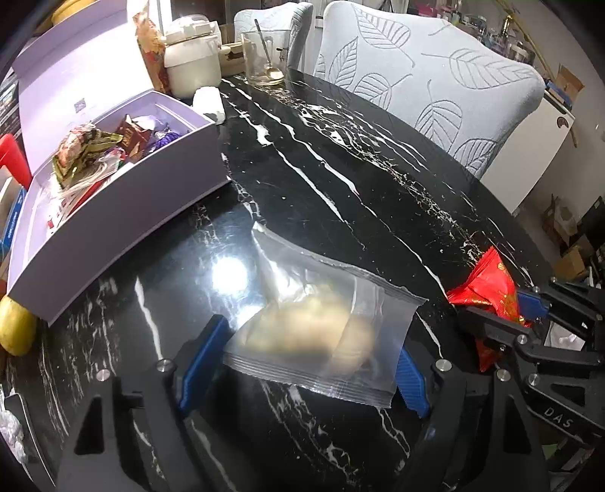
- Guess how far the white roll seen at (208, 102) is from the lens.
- It's 24.5 cm away.
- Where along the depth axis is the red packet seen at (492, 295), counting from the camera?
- Maybe 10.5 cm.
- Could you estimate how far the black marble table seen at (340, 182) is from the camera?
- It's roughly 19.1 cm from the lens.
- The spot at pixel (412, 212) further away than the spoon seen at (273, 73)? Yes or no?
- No
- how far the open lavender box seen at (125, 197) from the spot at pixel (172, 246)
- The distance is about 5.2 cm.
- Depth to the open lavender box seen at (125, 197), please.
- Roughly 12.2 cm from the viewpoint.
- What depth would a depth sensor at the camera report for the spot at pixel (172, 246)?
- Somewhere near 15.1 cm.
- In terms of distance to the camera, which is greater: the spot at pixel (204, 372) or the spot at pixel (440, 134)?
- The more distant is the spot at pixel (440, 134).
